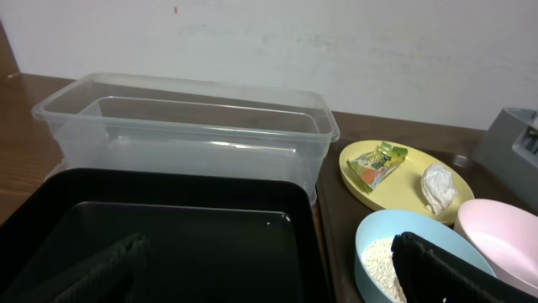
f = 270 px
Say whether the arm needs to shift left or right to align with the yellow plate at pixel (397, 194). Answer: right
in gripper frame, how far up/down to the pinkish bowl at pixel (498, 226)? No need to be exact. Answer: down: 14 centimetres
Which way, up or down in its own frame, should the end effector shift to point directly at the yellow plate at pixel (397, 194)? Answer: down
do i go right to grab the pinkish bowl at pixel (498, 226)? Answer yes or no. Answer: yes
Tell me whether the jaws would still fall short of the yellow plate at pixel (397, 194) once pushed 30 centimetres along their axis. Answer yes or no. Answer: no
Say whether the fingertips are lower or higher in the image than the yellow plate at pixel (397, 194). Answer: lower
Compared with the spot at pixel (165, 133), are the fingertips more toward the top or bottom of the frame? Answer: bottom
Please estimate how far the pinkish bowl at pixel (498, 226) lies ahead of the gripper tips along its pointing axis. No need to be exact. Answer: approximately 17 centimetres
